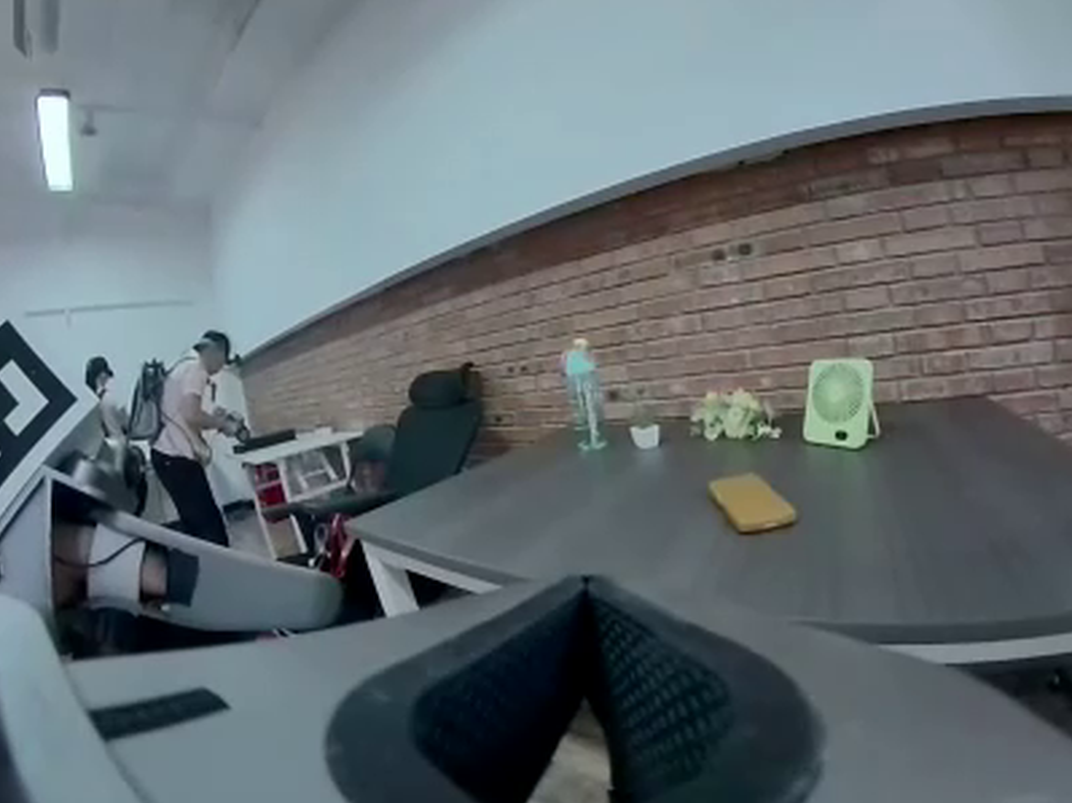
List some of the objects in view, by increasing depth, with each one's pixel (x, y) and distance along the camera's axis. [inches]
- brown notebook: [748, 503]; 20.0 in
- green square fan: [839, 393]; 27.3 in
- pale green toy: [578, 363]; 38.4 in
- black office chair: [439, 428]; 55.0 in

